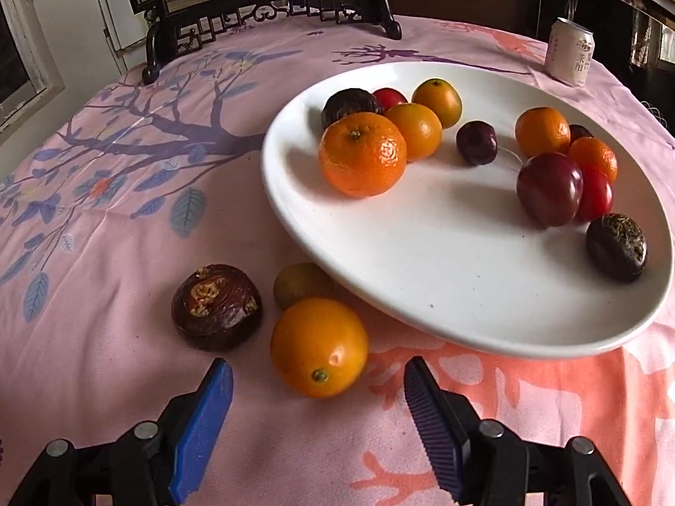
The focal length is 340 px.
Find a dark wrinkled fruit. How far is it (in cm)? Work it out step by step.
Pixel: (217, 304)
Edges: (183, 335), (251, 281)
Apparent size = sqrt((251 - 183)**2 + (335 - 281)**2) = 87 px
Physical size ~ 3.7 cm
Distance from the camera = focal length * physical size / apparent size = 340 * 3.7 / 87 = 14.5 cm
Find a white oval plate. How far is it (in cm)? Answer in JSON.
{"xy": [447, 253], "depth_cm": 15.1}
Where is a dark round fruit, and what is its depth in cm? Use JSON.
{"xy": [475, 140], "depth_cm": 17.0}
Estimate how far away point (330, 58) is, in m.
0.315
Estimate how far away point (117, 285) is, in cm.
16.6
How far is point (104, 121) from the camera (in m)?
0.334
